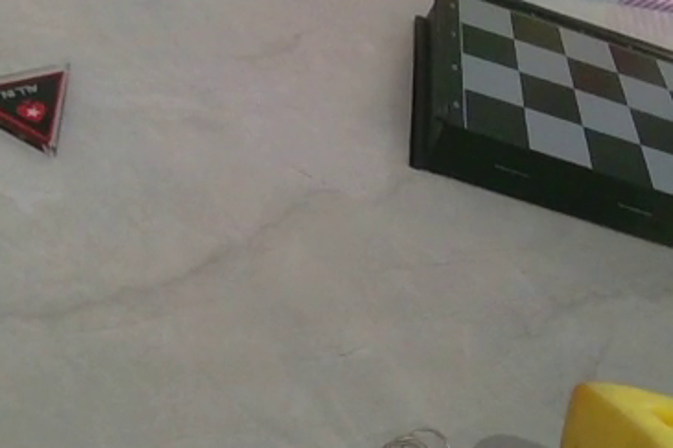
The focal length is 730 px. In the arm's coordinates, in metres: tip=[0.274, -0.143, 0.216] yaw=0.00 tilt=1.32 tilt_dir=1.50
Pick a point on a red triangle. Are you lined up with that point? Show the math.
Red triangle: pixel (23, 104)
Going straight down, the gripper lands: below the picture
Offset right in the picture ≈ -0.086 m
Offset up in the picture ≈ 0.266 m
Picture right, in the arm's axes = (cos(yaw), sin(yaw)) = (cos(0.00), sin(0.00)) = (1.000, 0.000)
Picture up, in the arm's axes = (-sin(yaw), cos(yaw)) = (0.000, 1.000)
Move = offset right × picture right + offset up × picture up = -0.086 × (1.000, 0.000) + 0.266 × (0.000, 1.000) = (-0.086, 0.266) m
Goal = tip + move = (0.274, -0.143) + (-0.086, 0.266) = (0.188, 0.123) m
Length of the move = √((-0.086)² + 0.266²) = 0.280 m
Lined up (within 0.02 m)? 0.280 ≥ 0.02, so no
